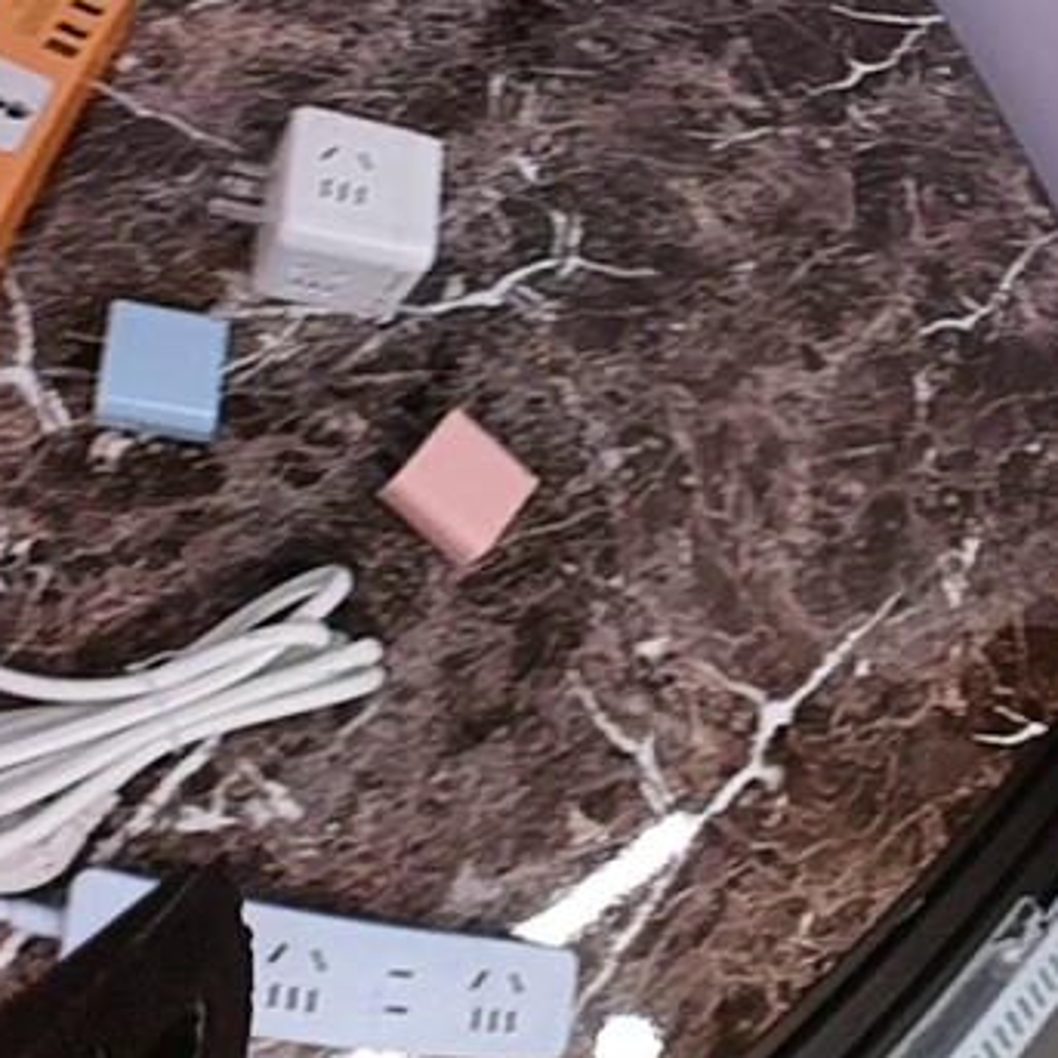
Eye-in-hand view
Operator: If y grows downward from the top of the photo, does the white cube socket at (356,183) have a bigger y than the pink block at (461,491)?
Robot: no
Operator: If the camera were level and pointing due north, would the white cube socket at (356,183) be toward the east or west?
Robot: west
